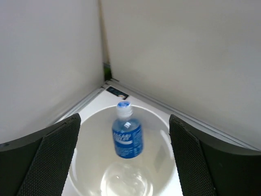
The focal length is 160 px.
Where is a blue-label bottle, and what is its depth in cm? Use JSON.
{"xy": [127, 136], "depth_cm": 32.7}
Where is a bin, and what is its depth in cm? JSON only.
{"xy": [91, 122], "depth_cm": 32.8}
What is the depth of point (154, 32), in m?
0.481
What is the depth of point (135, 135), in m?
0.330
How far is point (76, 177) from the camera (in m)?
0.279
